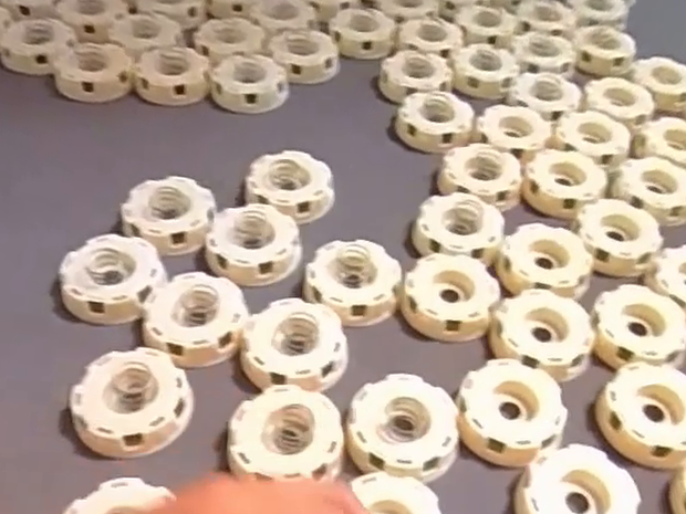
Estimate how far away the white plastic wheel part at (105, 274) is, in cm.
52.3
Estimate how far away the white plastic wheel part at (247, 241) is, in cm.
55.9
